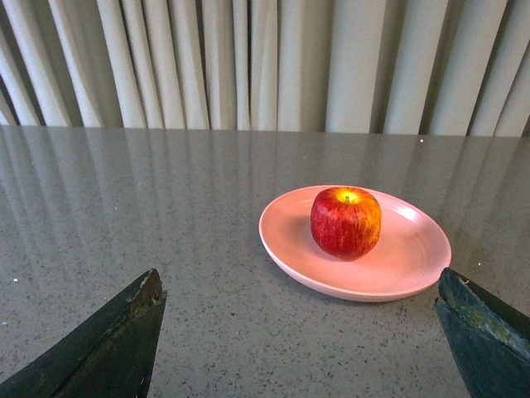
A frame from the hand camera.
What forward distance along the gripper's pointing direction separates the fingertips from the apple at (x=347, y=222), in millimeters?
roughly 175 mm

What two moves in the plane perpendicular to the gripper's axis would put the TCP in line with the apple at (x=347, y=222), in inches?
right 2.6 in, down 3.8 in

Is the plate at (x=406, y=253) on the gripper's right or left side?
right

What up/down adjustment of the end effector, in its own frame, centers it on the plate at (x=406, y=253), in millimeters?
down 150 mm

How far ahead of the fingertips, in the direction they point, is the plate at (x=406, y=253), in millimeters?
roughly 198 mm

